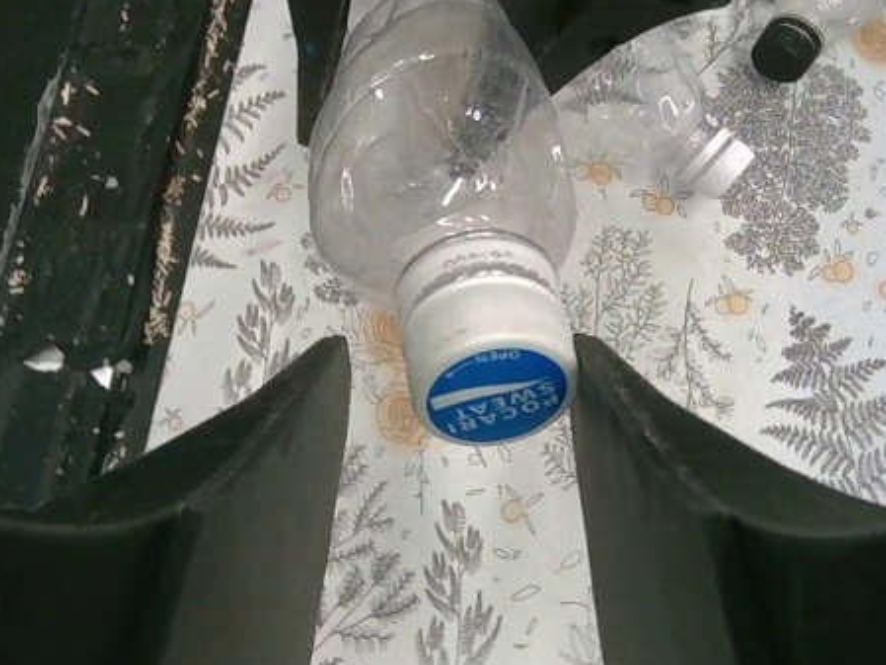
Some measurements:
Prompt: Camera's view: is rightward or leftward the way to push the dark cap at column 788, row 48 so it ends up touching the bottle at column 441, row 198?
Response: leftward

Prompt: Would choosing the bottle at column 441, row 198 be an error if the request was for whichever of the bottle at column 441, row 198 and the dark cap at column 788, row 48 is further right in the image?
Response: yes

